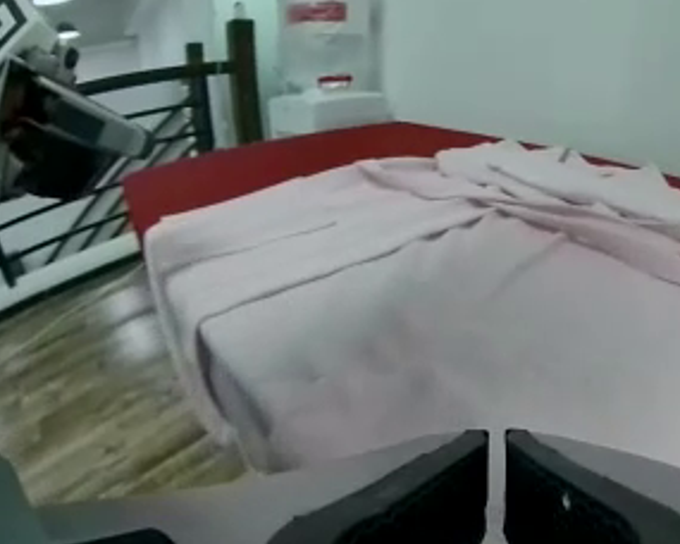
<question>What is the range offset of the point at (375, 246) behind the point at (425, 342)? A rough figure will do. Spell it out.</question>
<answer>twelve centimetres</answer>
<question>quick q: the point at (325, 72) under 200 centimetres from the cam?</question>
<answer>yes</answer>
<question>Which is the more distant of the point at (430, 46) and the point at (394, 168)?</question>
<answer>the point at (430, 46)</answer>
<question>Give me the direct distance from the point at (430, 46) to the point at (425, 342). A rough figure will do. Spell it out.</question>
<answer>one hundred centimetres</answer>
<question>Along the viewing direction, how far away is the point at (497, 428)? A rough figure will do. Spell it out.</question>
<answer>fourteen centimetres</answer>
